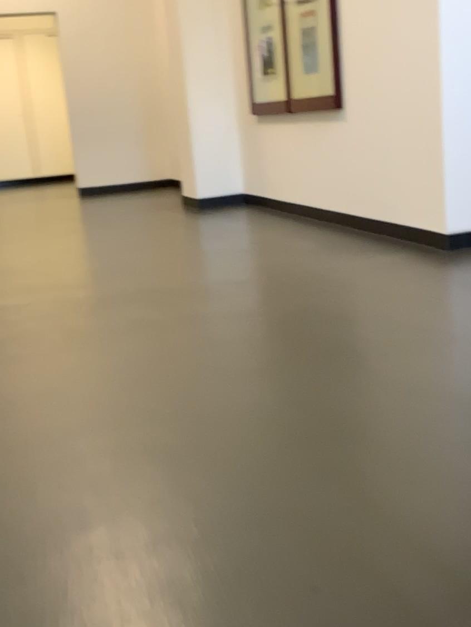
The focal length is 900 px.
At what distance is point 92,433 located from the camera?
8.45 feet

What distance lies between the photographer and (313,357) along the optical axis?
312 centimetres

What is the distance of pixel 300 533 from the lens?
1.84 metres

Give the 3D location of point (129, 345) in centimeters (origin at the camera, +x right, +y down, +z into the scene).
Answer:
(-41, 12, 348)

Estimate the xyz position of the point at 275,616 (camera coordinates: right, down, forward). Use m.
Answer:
(0.07, 0.52, 1.55)

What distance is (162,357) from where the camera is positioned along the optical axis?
3284mm

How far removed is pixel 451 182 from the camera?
475 centimetres

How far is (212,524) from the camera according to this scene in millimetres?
1920

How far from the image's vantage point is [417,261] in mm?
4570

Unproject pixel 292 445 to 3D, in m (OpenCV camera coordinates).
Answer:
(0.15, 0.34, 2.34)

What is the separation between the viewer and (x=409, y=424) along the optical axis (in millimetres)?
2400

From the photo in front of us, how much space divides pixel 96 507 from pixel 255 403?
30.4 inches

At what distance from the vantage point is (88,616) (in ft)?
5.24
